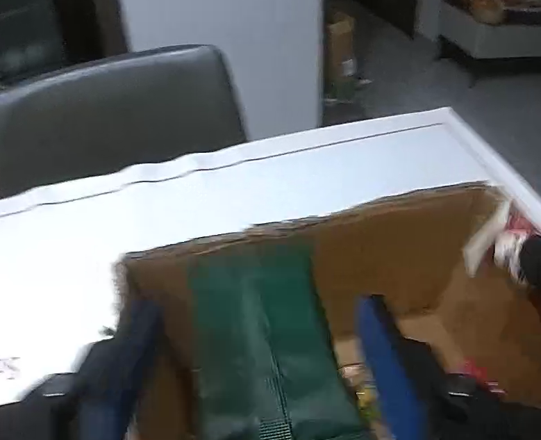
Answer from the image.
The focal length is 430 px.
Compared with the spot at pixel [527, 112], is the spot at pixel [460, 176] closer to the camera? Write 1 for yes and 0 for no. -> 1
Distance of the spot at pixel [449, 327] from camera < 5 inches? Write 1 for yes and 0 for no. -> 0
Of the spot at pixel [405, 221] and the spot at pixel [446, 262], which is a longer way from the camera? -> The spot at pixel [446, 262].
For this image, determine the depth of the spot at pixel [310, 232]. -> Approx. 9.2 inches.
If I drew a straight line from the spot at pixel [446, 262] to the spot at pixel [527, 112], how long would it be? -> Approx. 82.1 inches.
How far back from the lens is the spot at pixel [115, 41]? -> Approx. 42.8 inches.
